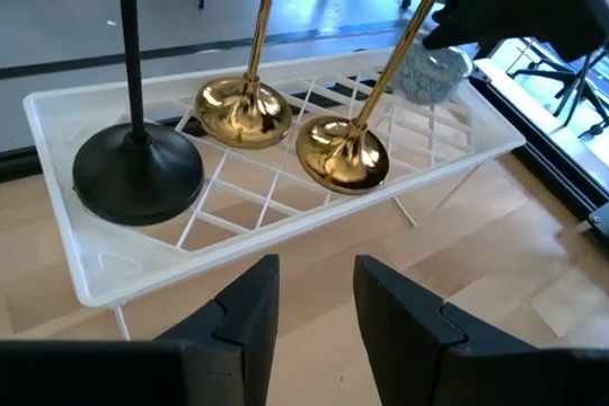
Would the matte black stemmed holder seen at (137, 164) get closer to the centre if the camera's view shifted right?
no

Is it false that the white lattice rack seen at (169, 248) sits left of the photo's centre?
no

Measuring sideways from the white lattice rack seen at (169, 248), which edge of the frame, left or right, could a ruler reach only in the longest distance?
right

